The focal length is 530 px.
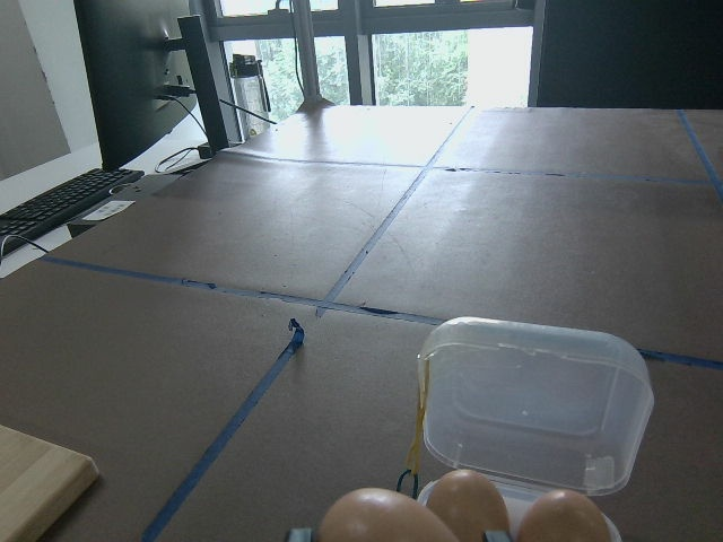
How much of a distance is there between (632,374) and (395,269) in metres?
0.36

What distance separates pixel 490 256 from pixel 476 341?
35.6 centimetres

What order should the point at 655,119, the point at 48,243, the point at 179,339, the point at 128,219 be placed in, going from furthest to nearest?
the point at 655,119 → the point at 48,243 → the point at 128,219 → the point at 179,339

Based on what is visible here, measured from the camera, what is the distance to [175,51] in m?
1.02

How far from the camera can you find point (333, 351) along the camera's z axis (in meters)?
0.46

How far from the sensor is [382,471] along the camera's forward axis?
1.132ft

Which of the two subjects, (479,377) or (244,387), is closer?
(479,377)

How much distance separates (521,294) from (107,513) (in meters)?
0.39

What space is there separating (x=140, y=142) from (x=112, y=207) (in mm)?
128

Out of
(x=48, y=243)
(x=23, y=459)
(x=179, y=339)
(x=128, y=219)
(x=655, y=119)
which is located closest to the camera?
(x=23, y=459)

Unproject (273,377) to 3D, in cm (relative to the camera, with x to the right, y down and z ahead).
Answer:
(-7.3, 8.6, 43.6)

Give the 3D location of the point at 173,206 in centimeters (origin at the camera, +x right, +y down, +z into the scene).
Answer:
(-28.4, -10.3, 79.2)

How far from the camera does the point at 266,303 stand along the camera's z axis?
53.5 centimetres

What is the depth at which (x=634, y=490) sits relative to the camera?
1.046 feet

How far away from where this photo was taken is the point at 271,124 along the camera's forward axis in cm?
121.9

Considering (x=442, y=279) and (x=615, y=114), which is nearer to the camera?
(x=442, y=279)

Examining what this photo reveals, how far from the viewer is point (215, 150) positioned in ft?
3.53

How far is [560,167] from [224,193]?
0.52 metres

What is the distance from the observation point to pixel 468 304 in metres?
0.51

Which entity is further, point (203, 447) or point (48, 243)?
point (48, 243)

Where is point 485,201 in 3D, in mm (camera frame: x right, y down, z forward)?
(168, -99, 719)

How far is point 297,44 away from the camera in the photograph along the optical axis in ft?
4.00

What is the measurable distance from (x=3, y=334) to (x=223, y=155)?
566mm
